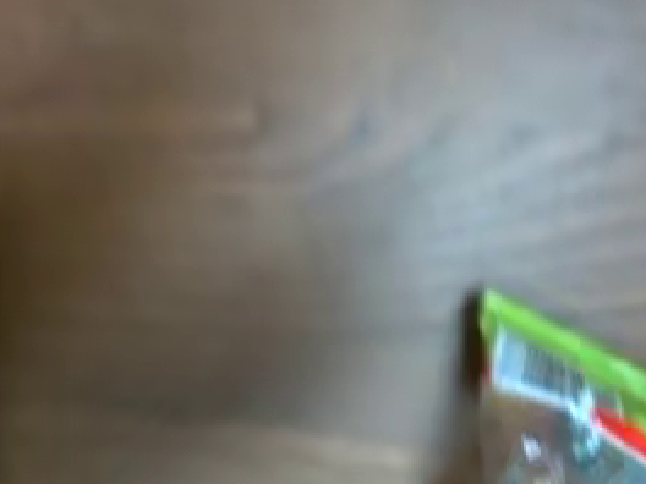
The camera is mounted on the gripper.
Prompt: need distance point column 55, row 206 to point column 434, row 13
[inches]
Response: 6.2

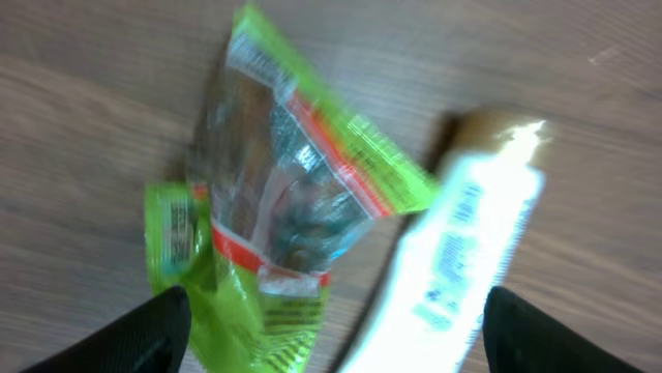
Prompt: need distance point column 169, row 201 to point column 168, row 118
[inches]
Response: 2.4

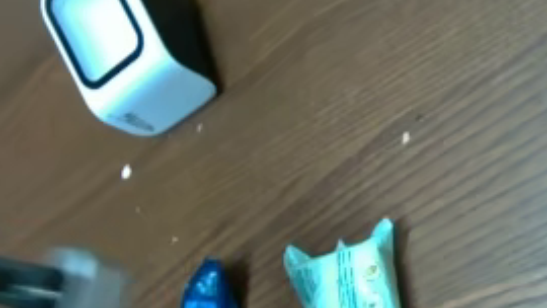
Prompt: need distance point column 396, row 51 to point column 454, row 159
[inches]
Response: 3.4

